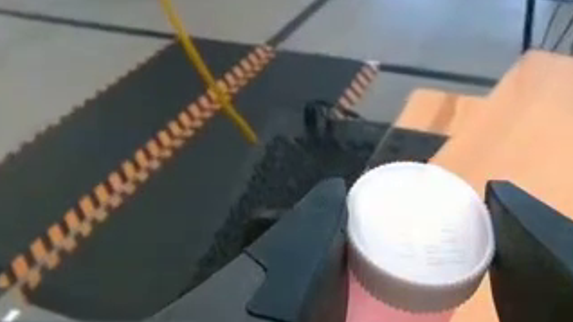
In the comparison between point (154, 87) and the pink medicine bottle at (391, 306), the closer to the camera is the pink medicine bottle at (391, 306).
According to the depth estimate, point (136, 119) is two hundred twenty-one centimetres from the camera.
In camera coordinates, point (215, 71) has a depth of two hundred forty-six centimetres.
